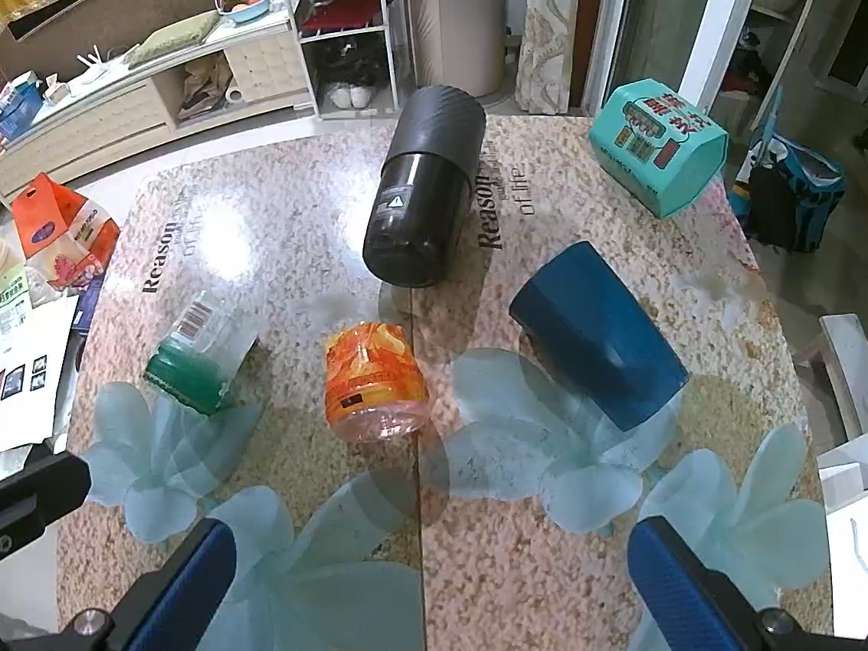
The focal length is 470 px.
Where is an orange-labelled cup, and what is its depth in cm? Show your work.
Position in the image: (374, 381)
Edges: (325, 383), (425, 379)
Apparent size = √((425 − 325)² + (383 − 379)²) = 100 px
True size ≈ 5.8 cm
Distance = focal length × true size ÷ apparent size = 470 × 5.8 ÷ 100 = 27.3 cm
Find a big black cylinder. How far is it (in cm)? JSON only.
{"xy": [422, 195], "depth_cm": 30.6}
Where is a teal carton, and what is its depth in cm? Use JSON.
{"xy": [657, 148], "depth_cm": 30.7}
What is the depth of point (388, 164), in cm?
33.0
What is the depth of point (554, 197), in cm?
38.4
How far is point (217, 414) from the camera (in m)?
0.326
